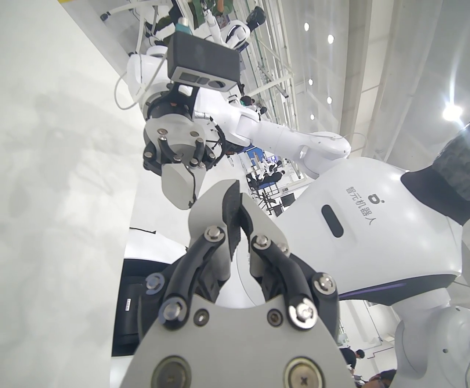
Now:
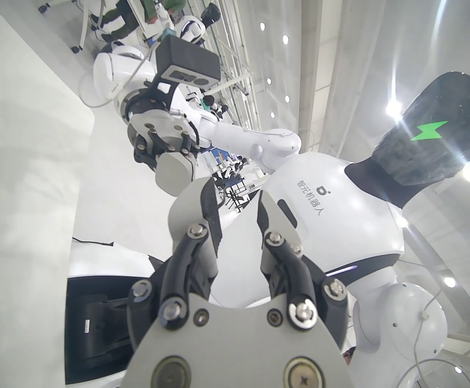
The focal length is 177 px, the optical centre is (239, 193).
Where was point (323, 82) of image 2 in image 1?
[371, 82]
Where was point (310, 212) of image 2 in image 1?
[360, 220]
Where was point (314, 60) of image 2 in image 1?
[361, 59]
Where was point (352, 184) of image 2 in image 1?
[409, 195]
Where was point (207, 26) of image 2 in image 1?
[252, 30]
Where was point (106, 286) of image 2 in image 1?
[146, 270]
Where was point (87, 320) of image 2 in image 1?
[129, 299]
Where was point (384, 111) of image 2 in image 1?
[441, 115]
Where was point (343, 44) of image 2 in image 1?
[394, 43]
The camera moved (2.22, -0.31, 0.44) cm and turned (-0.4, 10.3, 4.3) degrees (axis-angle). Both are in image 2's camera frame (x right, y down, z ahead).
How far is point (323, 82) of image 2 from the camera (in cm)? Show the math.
In image 1: (371, 82)
Lens distortion: too large to triangulate
Estimated depth ≈ 450.6 cm
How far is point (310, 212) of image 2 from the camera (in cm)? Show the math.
In image 1: (360, 220)
Lens distortion: small
Corrected for the turn = (360, 220) rotated by (0.4, -10.3, -4.3) degrees = (319, 209)
Disparity in x = 319 − 310 = 9 px, too small to triangulate
Estimated depth ≈ 32.1 cm
